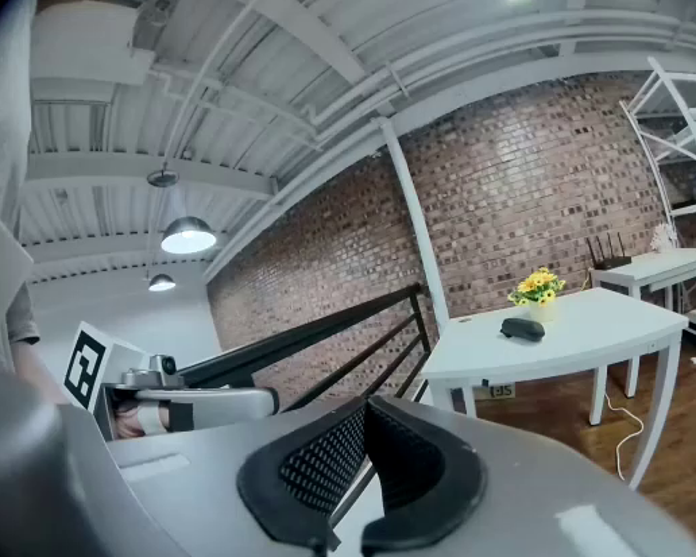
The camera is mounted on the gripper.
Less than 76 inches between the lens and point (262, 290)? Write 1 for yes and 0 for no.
0
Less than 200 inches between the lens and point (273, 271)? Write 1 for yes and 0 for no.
1
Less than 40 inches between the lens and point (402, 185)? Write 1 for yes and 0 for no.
0
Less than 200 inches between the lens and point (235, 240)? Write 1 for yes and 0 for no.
1
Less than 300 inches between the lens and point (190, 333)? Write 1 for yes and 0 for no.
1
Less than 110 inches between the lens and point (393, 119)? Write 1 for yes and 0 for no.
1
